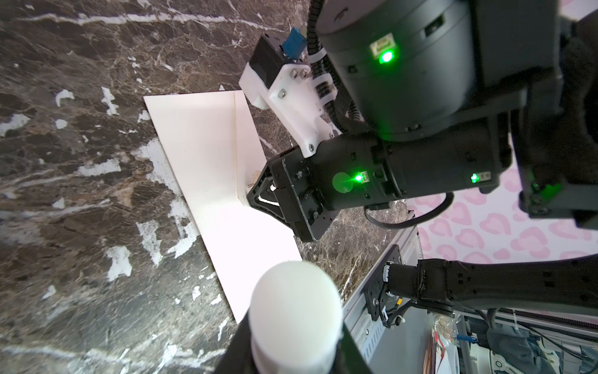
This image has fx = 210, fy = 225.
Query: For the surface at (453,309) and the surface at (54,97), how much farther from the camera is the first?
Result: ~22.1 cm
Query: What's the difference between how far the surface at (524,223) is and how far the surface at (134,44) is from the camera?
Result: ~36.3 cm
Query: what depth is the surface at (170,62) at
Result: ~19.9 cm
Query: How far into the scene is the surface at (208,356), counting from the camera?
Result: ~19.5 cm
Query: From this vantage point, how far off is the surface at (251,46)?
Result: ~27.2 cm
